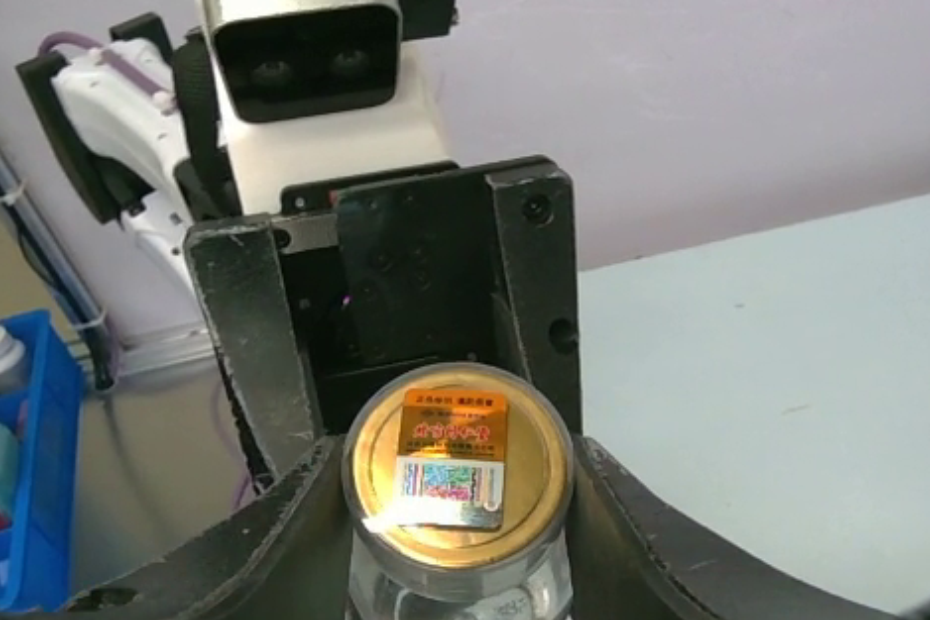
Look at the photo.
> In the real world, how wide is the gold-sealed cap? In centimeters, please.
3.9 cm.
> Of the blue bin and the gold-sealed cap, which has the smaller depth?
The gold-sealed cap.
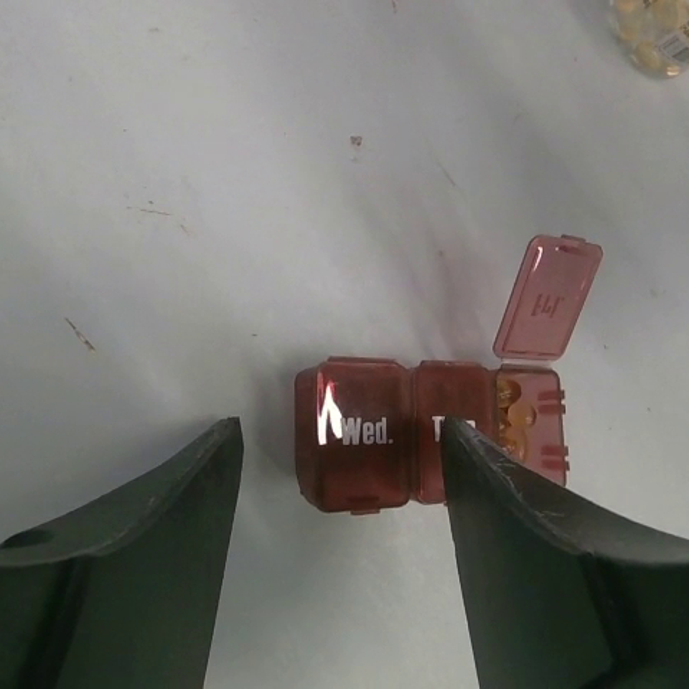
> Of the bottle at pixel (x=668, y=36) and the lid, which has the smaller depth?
The lid.
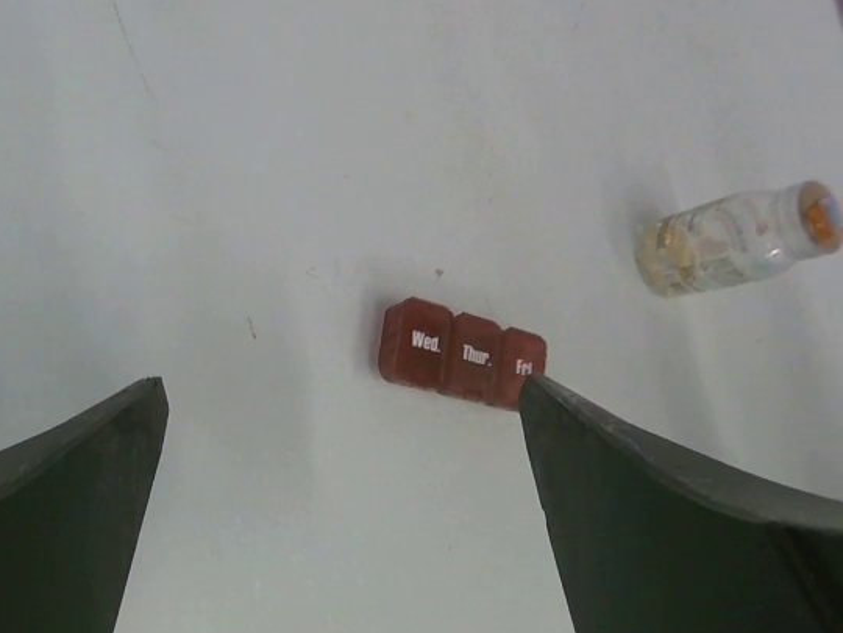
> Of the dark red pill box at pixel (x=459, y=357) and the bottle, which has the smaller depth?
The dark red pill box.
